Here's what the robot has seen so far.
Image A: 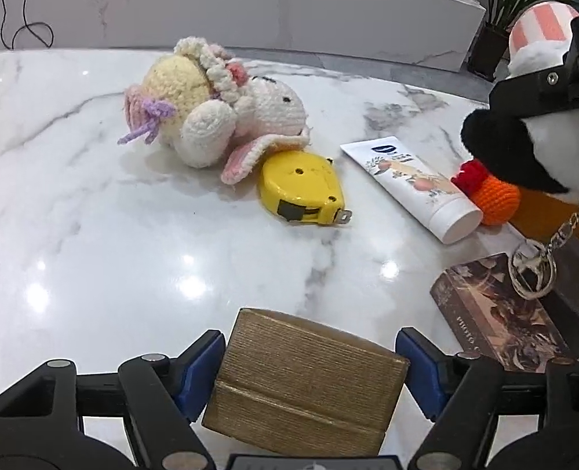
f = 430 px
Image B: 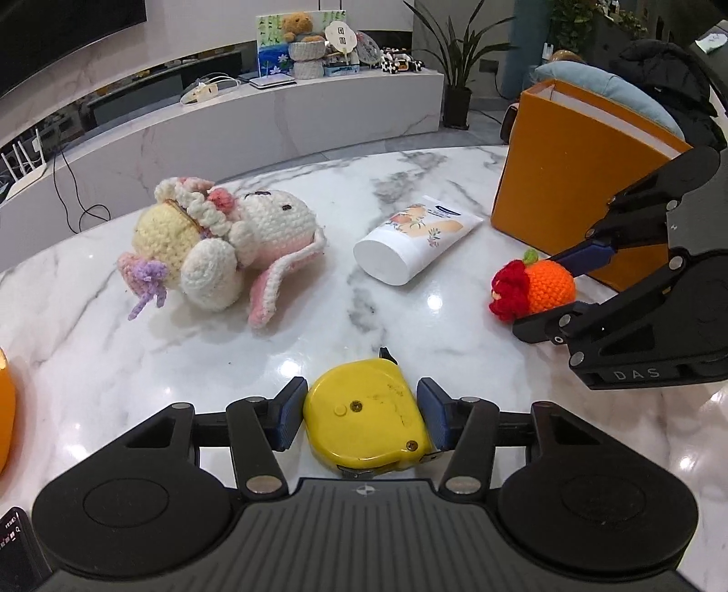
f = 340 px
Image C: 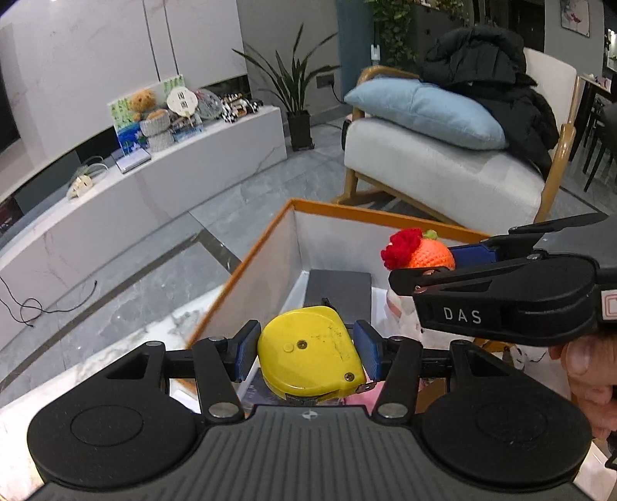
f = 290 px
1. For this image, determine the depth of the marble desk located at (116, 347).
30.8 cm
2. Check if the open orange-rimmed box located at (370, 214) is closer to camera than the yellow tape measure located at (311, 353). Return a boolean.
false
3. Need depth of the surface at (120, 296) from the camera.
90.2 cm
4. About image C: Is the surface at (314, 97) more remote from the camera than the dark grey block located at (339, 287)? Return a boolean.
true
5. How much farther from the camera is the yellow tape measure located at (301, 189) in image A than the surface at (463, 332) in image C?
15.9 cm
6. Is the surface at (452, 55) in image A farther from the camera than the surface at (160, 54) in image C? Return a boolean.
true
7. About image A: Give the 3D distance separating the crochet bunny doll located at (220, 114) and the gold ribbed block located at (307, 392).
16.5 cm
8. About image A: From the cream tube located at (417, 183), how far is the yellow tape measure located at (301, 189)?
8.4 cm
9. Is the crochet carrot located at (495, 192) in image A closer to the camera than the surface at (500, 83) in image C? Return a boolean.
true
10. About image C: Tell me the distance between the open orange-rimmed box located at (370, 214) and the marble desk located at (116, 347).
35.9 cm
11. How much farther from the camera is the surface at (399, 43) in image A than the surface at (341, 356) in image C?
127.3 cm
